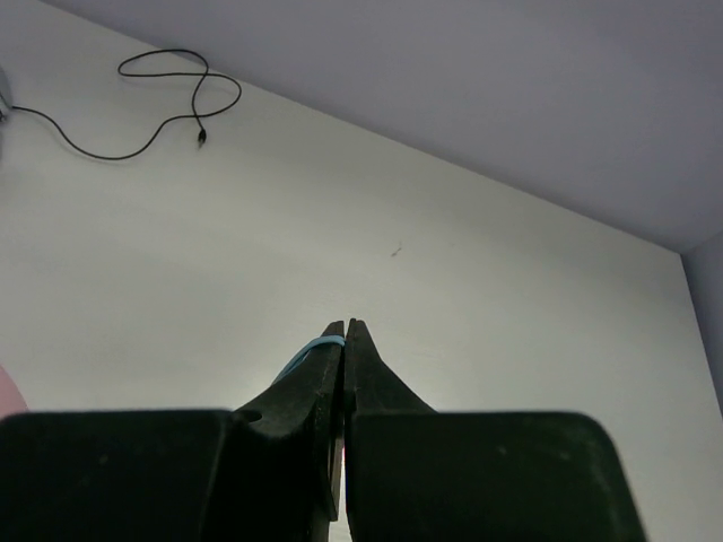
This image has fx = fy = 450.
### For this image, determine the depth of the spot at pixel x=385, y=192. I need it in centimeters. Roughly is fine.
The depth is 57 centimeters.

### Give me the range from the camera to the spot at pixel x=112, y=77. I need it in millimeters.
It's about 526 millimeters away.

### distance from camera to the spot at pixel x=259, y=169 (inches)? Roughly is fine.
Approximately 21 inches.

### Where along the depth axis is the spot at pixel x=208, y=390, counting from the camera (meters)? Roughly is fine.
0.38 meters.

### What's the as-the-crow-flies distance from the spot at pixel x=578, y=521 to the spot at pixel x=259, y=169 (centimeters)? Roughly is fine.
Just about 53 centimeters.

